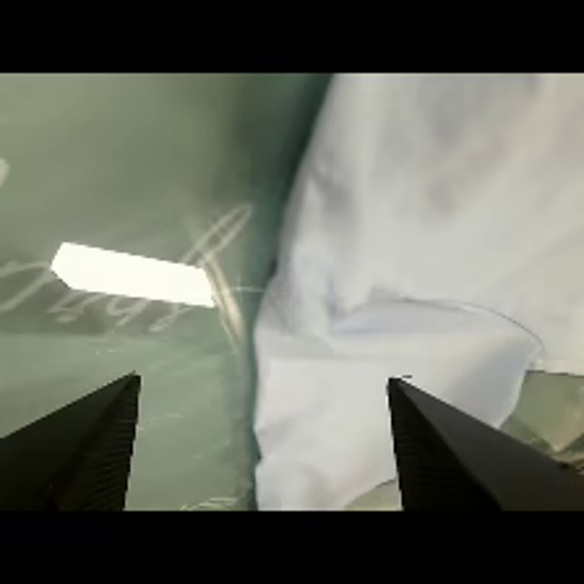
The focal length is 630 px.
(1) Is point (348, 118) less than 300 millimeters away from where the picture was taken?
Solution: yes
(2) From this vantage point, how far off is point (82, 89)? Roughly is fine.
Solution: 126 millimeters
(3) I'm checking: point (92, 267) further than 100 millimeters from the camera?
Solution: yes
(4) Where along the depth axis is point (110, 196), counting from the camera? Roughly is fine.
Solution: 146 millimeters
(5) what is distance between point (110, 196) and point (371, 494)
Roughly is fine.
Solution: 305 millimeters
